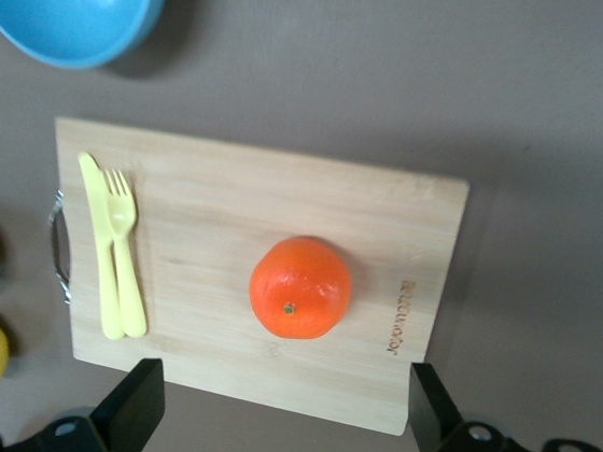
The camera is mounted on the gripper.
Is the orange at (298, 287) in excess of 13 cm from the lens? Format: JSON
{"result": true}
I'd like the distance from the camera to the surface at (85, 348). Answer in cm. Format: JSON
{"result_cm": 41.5}
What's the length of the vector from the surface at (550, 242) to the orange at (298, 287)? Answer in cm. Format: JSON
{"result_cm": 19.6}
